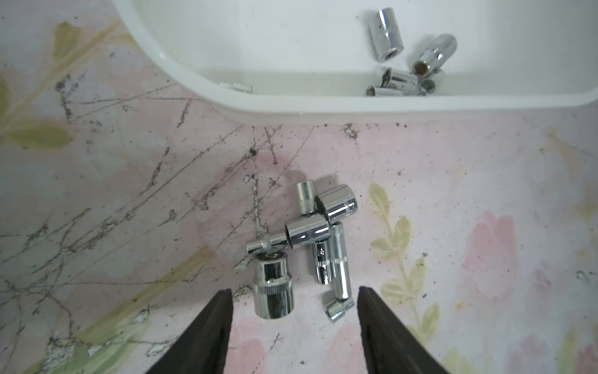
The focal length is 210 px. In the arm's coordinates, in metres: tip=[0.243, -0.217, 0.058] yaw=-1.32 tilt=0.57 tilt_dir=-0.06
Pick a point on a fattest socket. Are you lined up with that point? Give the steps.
Fattest socket: pixel (273, 285)
Going straight down, the gripper lands at: (287, 279)
Error right in the image: about -0.008 m
Error up in the image: about -0.002 m
Image right, in the arm's axes = (cos(yaw), sin(yaw)) = (cos(-1.32), sin(-1.32)) = (0.248, -0.969)
Image up, in the arm's axes = (-sin(yaw), cos(yaw)) = (0.969, 0.248)
Move = error right * image right + error up * image up = -0.008 * (0.248, -0.969) + (-0.002) * (0.969, 0.248) = (-0.004, 0.007) m
Goal = tip + move = (0.243, -0.217) + (-0.004, 0.007) = (0.239, -0.210) m
Length of the move = sqrt((-0.004)^2 + 0.007^2) = 0.008 m
Lined up (within 0.02 m)? 0.008 < 0.02, so yes
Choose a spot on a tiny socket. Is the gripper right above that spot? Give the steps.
Tiny socket: pixel (336, 311)
Going straight down, the gripper lands at: (287, 279)
Error right in the image: about 0.034 m
Error up in the image: about -0.025 m
Image right, in the arm's axes = (cos(yaw), sin(yaw)) = (cos(-1.32), sin(-1.32)) = (0.248, -0.969)
Image up, in the arm's axes = (-sin(yaw), cos(yaw)) = (0.969, 0.248)
Move = error right * image right + error up * image up = 0.034 * (0.248, -0.969) + (-0.025) * (0.969, 0.248) = (-0.016, -0.039) m
Goal = tip + move = (0.243, -0.217) + (-0.016, -0.039) = (0.227, -0.256) m
Length of the move = sqrt((-0.016)^2 + (-0.039)^2) = 0.042 m
Lined up (within 0.02 m)? 0.042 >= 0.02, so no
